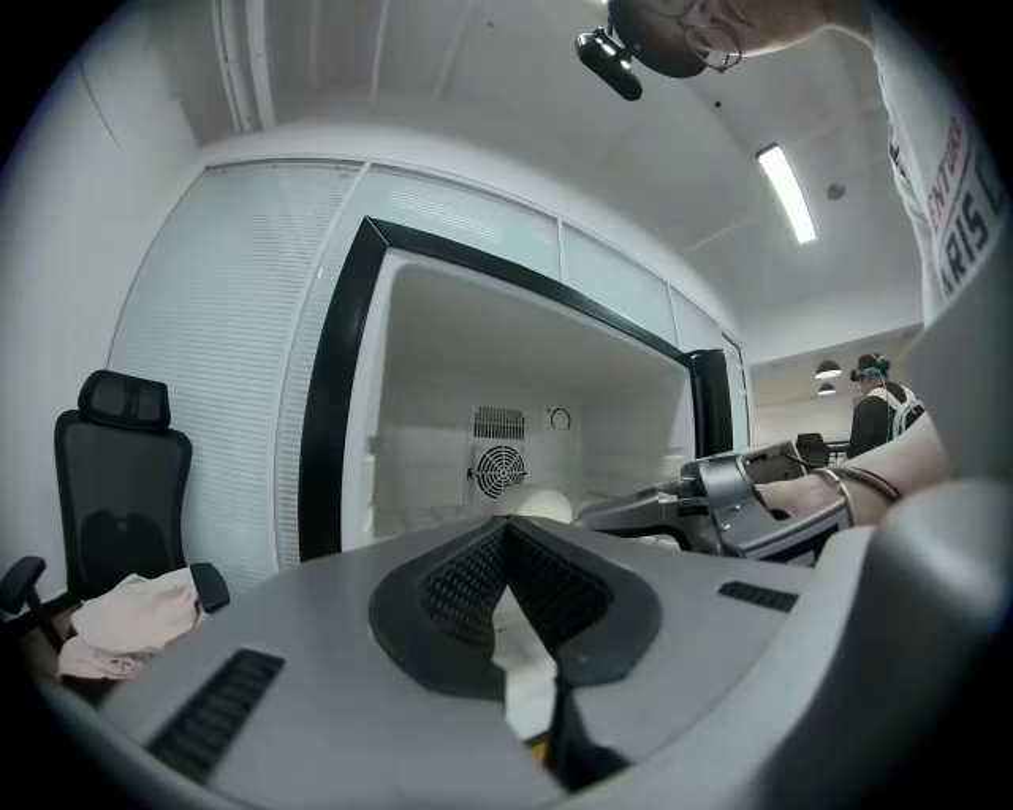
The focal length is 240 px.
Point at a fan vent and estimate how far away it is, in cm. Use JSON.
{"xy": [497, 470], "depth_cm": 34.3}
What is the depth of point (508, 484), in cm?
34.6
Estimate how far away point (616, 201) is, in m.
1.546
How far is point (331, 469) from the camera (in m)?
0.094
